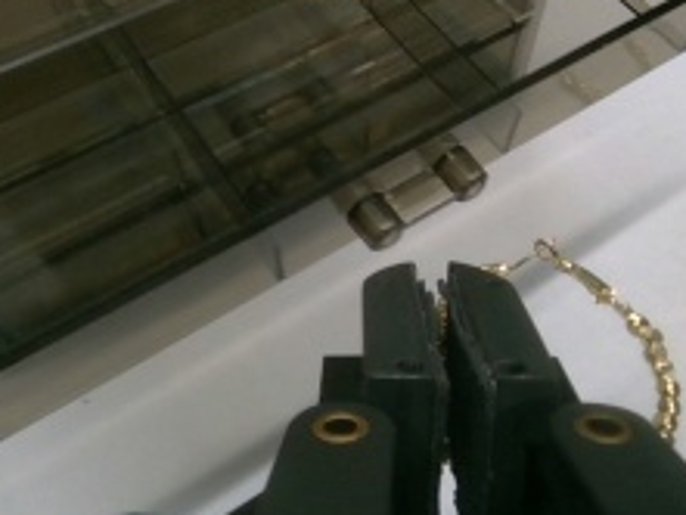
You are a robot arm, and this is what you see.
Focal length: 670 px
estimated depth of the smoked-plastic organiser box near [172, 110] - 193 mm.
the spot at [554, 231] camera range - 253 mm.
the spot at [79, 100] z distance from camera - 175 mm.
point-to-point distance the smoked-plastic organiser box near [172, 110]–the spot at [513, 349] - 141 mm.
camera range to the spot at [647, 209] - 258 mm.
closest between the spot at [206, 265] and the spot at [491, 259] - The spot at [206, 265].
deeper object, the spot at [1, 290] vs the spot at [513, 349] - The spot at [1, 290].
